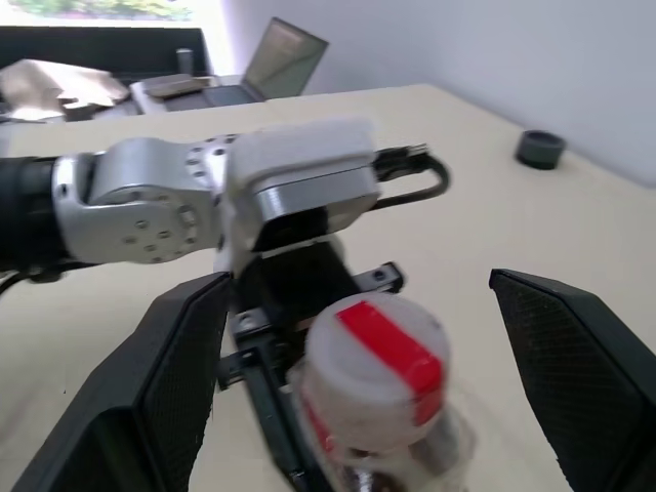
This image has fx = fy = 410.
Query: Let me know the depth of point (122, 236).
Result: 205mm
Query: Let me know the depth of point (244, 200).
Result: 131mm
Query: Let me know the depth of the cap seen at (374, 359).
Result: 106mm
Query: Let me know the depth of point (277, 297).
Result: 155mm
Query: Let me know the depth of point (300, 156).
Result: 123mm
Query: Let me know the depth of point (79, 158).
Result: 203mm
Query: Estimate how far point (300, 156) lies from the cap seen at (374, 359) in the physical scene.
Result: 63mm
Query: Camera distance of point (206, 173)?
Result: 212mm
